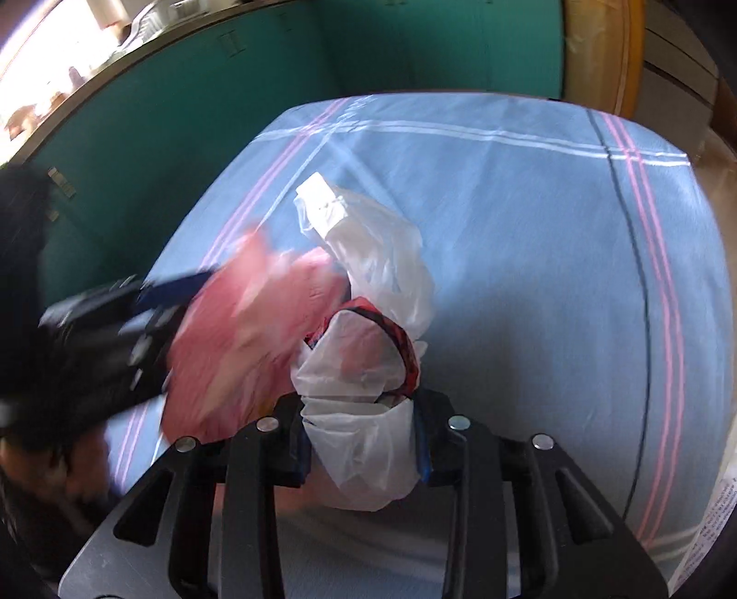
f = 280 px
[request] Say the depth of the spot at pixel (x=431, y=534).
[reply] Roughly 0.092 m.
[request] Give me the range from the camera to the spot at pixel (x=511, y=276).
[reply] Roughly 0.144 m.
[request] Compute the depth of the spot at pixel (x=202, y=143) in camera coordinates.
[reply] Roughly 0.646 m.
